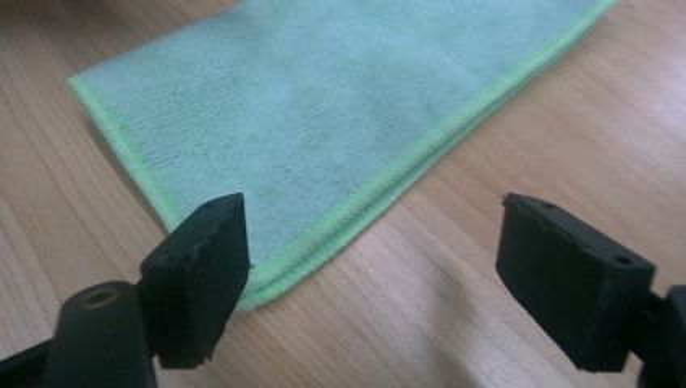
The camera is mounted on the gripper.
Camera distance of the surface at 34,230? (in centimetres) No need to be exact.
approximately 13 centimetres
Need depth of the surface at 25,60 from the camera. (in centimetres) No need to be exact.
approximately 17 centimetres
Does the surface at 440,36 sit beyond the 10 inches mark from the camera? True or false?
false
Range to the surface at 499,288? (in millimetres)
approximately 122 millimetres
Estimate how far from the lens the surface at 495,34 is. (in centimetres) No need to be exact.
approximately 16 centimetres
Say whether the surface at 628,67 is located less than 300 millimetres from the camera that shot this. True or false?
true
